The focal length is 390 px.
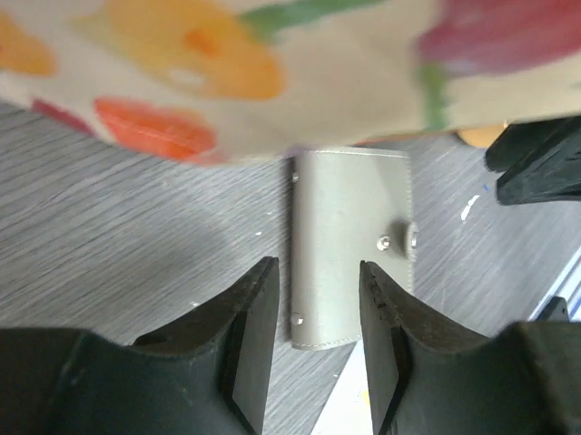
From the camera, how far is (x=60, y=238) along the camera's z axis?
0.498 ft

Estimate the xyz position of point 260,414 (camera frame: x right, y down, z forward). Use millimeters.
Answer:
(-8, 53, 106)

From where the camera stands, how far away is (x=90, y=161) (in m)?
0.155

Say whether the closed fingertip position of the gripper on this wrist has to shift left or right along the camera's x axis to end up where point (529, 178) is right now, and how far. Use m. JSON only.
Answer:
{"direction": "right", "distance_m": 0.099}

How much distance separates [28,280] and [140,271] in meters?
0.038

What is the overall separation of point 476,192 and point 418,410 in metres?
0.283

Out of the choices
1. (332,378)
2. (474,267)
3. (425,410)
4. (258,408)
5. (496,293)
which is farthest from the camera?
(496,293)

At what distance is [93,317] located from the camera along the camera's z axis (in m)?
0.160

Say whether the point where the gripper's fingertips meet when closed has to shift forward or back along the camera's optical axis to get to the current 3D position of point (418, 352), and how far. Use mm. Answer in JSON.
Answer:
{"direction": "back", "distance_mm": 92}

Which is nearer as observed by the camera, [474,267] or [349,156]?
[349,156]

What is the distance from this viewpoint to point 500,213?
32.7 centimetres

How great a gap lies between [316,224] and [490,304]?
21.6cm

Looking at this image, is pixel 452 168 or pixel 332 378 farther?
pixel 452 168

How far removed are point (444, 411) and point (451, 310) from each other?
267 millimetres

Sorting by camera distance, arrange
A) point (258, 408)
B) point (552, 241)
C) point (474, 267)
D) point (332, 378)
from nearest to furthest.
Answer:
1. point (258, 408)
2. point (332, 378)
3. point (474, 267)
4. point (552, 241)

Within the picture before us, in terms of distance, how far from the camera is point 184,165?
0.576 ft

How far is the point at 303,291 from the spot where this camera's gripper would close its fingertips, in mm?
59

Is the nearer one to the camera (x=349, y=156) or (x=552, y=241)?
(x=349, y=156)

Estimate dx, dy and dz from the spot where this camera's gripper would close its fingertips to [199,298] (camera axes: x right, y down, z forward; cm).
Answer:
(-5.2, 1.8, 3.4)

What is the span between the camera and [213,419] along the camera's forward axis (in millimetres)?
65

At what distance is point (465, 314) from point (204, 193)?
0.775 ft

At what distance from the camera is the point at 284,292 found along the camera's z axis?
0.208m

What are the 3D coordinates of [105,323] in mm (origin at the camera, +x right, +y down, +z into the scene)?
(-73, 42, 162)

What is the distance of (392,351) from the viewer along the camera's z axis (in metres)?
0.074

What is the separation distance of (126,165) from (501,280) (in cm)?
31.7

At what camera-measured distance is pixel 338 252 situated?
206 mm

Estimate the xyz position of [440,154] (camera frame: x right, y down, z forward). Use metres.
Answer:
(0.109, -0.046, 0.275)
